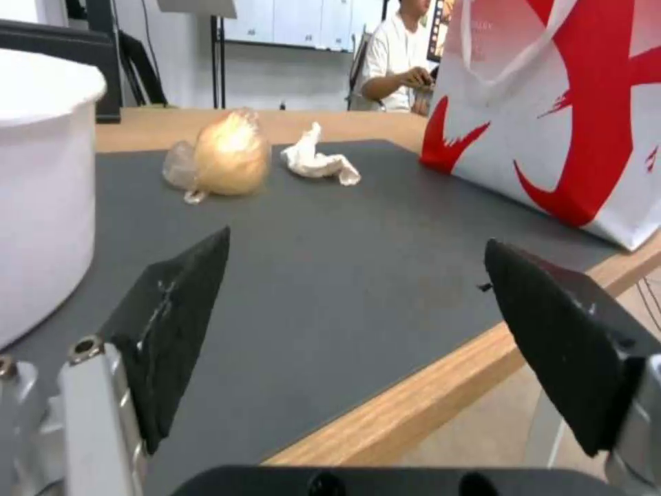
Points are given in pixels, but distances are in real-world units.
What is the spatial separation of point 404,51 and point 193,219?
2.16 metres

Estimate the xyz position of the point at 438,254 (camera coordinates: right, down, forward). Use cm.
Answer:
(10.2, 0.4, 31.2)

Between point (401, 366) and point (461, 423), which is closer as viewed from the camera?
point (401, 366)

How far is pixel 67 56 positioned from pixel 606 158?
27.35 inches

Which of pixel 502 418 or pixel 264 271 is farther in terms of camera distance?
pixel 502 418

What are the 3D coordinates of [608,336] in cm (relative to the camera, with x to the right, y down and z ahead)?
(6.3, 1.5, 7.5)

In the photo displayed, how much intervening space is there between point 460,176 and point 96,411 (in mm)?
507

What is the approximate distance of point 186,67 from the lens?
2.54 meters

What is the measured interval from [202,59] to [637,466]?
2955mm

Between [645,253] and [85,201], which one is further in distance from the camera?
[645,253]

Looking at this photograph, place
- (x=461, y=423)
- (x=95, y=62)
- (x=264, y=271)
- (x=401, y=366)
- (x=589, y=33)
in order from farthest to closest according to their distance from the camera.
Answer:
(x=461, y=423) → (x=95, y=62) → (x=589, y=33) → (x=264, y=271) → (x=401, y=366)

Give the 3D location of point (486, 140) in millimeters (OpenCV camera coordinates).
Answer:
(203, -106, 432)

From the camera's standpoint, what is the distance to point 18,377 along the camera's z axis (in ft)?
0.23

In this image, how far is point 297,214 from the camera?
339 mm

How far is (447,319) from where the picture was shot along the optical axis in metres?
0.24

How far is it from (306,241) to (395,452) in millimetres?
162

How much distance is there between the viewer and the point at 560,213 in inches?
15.56

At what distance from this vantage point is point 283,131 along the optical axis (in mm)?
619

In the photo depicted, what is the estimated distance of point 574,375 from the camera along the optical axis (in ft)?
0.28

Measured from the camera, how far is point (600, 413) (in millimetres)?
77

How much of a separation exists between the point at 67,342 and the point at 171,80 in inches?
108.54

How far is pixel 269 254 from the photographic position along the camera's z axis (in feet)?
0.90

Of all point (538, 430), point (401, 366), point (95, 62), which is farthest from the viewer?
point (538, 430)
